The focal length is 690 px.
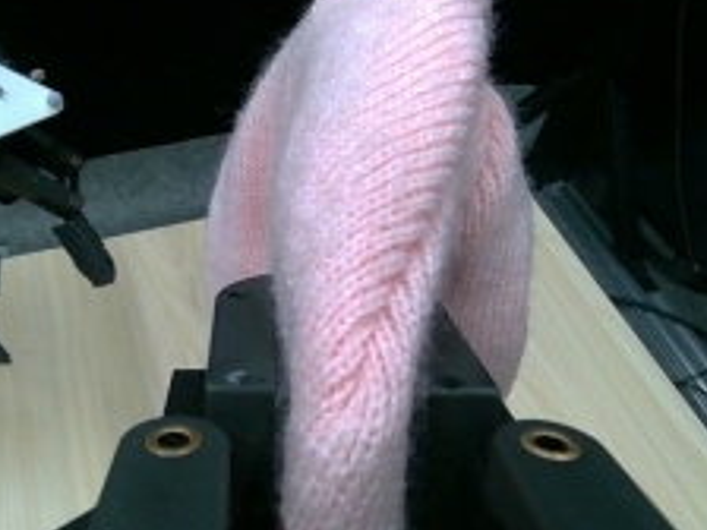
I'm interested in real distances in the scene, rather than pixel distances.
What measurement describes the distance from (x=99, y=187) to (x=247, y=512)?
1394 millimetres

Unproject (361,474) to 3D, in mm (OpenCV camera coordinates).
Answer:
(1, 23, 75)

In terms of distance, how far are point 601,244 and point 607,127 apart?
271 mm

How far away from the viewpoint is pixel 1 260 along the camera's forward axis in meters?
0.550

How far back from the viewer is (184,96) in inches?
49.71

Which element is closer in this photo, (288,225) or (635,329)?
(288,225)

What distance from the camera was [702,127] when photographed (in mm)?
1515

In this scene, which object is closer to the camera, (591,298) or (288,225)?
(288,225)

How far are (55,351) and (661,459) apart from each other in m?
0.462

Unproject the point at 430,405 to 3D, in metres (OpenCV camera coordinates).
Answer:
(0.009, 0.016, 0.080)

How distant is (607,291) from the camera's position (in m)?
1.603

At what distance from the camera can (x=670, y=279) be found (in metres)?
1.663

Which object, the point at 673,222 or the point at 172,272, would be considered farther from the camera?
the point at 673,222

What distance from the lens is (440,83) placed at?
0.259 feet

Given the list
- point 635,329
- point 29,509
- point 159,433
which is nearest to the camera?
point 159,433

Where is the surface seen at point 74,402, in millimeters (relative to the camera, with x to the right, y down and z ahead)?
(-208, 102, 484)

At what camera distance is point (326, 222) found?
3.20 inches

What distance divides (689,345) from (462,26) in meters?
1.634

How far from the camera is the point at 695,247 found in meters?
1.611

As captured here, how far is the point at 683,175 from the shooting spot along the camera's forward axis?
62.40 inches

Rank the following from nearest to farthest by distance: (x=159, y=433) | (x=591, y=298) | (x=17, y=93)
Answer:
(x=159, y=433)
(x=17, y=93)
(x=591, y=298)

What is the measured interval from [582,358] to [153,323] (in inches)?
13.61

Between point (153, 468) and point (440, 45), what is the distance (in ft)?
0.181
